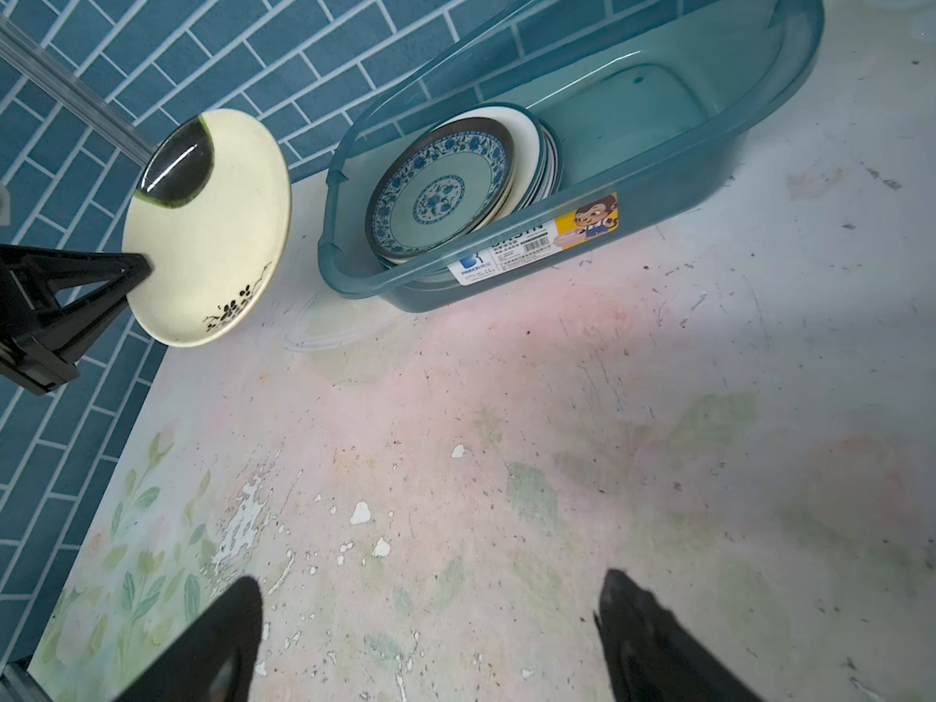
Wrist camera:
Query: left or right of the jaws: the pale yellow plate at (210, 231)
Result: Left
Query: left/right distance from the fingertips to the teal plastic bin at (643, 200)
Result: 15.3 cm to the right
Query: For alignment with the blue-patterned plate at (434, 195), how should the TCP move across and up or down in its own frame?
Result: 1.3 cm to the right and 5.2 cm up
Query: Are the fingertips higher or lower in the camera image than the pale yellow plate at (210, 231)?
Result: Lower
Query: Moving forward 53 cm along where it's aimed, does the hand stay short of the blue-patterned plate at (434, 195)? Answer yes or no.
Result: No
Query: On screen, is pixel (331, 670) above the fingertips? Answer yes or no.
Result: No
